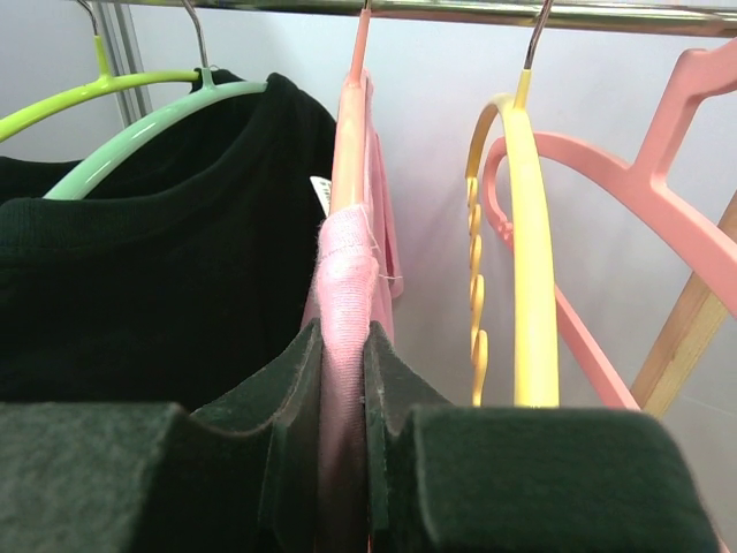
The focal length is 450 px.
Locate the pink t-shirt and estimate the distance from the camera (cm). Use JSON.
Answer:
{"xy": [347, 259], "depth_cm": 12.9}

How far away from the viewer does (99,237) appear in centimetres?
18.4

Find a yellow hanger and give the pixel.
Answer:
[532,289]

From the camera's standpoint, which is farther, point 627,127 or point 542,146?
point 627,127

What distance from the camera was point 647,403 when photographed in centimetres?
25.7

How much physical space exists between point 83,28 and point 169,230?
0.511m

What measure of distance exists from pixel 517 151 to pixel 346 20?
33.2 centimetres

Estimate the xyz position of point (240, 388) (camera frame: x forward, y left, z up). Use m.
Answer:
(0.089, 0.025, -0.023)

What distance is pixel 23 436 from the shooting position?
3.3 cm

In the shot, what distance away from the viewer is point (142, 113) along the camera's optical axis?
2.047 ft

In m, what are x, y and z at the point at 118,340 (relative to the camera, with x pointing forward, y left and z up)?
(0.202, 0.112, -0.030)

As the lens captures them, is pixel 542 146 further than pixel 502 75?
No

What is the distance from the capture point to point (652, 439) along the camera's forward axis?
3.3 centimetres

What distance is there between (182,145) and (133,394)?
0.145 meters

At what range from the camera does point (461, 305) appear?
1.710 feet

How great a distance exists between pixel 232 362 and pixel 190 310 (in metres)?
0.049

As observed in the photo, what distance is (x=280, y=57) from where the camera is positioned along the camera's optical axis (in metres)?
0.488

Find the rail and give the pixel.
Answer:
[461, 10]

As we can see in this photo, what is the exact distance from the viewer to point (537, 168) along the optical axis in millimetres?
165
